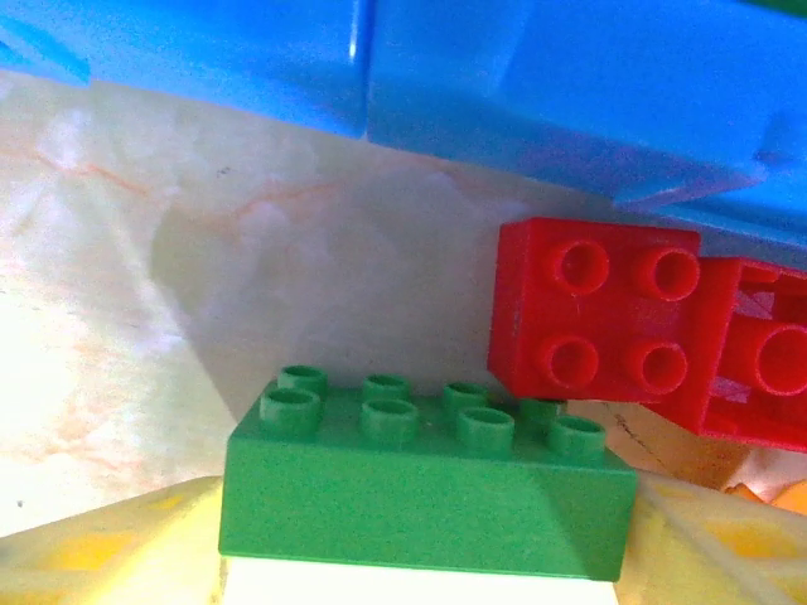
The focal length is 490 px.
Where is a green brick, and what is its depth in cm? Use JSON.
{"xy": [373, 473], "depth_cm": 7.3}
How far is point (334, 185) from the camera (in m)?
0.10
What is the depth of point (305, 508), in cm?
7.3
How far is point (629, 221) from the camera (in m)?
0.10
